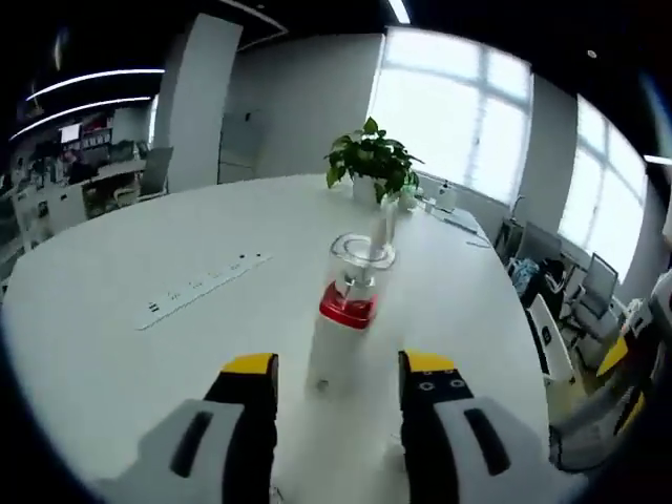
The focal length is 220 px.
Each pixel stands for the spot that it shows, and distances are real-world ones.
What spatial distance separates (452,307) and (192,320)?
43.5 centimetres

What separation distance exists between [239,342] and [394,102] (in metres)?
2.538

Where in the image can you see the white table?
[126, 357]

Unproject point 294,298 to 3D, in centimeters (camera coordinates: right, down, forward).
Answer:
(-6.8, 7.0, 32.6)

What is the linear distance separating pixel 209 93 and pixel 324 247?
2708 millimetres

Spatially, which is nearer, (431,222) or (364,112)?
(431,222)

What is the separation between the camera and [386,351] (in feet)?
0.874

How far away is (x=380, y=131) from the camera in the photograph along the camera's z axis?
0.886 meters

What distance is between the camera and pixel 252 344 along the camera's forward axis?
0.233 meters

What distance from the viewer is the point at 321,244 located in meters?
0.511

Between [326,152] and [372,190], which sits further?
[326,152]

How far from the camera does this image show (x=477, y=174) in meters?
1.858

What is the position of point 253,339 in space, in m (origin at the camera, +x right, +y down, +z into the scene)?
(-0.105, 0.106, 0.241)

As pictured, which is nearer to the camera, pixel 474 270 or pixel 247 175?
pixel 474 270

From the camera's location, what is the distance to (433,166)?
203.6 cm

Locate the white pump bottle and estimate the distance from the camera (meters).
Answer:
(343, 336), 0.138 meters

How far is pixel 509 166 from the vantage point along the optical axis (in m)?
1.660

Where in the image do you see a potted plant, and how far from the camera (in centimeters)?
(375, 163), 79.6 centimeters

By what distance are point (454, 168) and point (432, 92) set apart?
87.0 cm

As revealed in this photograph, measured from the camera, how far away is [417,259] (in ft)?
1.765
